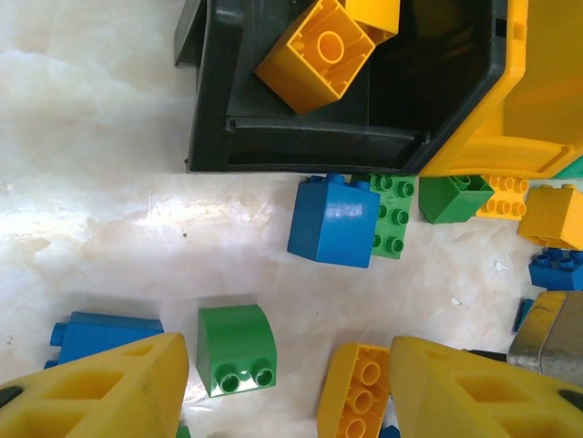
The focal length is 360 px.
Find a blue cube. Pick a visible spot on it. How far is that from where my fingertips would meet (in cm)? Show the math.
Where the fingertips would meet: at (288, 353), depth ~ 9.4 cm
Blue cube: at (333, 219), depth ~ 17.2 cm
Ahead = object depth - fingertip depth = 17.2 - 9.4 = 7.8 cm
Right of the fingertips ~ 2.2 cm
Down from the fingertips ~ -3.5 cm
Straight-line distance = sqrt(ahead**2 + right**2 + down**2) = sqrt(7.8**2 + 2.2**2 + (-3.5)**2) = 8.8 cm
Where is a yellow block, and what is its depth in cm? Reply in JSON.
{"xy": [313, 54], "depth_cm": 15.0}
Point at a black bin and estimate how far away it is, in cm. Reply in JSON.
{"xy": [309, 145], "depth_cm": 15.6}
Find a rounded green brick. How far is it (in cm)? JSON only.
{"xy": [236, 347], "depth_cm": 16.2}
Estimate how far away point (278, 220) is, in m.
0.194
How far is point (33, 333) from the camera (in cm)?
15.0
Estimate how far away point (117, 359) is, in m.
0.075
